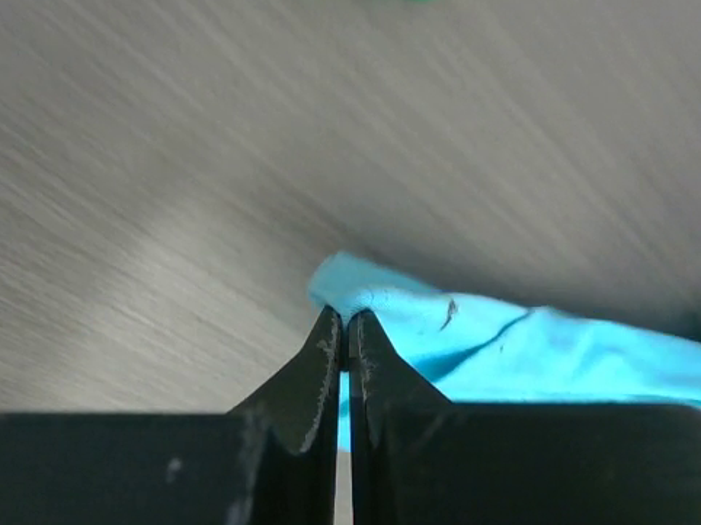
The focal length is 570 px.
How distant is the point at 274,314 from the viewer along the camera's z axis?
0.35 metres

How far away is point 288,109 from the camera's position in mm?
334

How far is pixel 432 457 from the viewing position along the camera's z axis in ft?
0.11

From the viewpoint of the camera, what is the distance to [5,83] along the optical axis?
27.1 cm

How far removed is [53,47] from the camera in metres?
0.28

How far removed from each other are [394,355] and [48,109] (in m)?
0.25

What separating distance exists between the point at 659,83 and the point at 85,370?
481mm

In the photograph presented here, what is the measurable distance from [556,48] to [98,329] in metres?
0.36

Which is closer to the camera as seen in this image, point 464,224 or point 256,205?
point 256,205

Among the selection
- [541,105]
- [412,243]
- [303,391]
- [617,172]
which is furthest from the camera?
[617,172]

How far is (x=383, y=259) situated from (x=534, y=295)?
0.14 metres

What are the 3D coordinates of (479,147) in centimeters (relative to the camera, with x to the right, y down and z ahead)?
(9.0, -8.1, 39.8)

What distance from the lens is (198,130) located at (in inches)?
12.34

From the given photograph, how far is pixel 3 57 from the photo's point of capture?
26.9 centimetres

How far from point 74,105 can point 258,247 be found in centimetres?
12.2

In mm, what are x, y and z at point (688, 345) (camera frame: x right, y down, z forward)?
(261, 64, 433)

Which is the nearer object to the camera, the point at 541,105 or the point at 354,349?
the point at 354,349

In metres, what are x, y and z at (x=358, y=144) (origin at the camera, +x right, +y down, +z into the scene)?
(0.005, -0.074, 0.357)

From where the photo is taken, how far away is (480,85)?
1.279 ft

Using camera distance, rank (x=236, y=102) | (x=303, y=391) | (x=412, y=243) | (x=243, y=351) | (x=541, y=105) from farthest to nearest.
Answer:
(x=541, y=105) → (x=412, y=243) → (x=243, y=351) → (x=236, y=102) → (x=303, y=391)

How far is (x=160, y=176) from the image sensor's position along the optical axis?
309 millimetres

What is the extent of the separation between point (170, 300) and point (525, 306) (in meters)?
0.26

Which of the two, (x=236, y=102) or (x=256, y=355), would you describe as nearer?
(x=236, y=102)
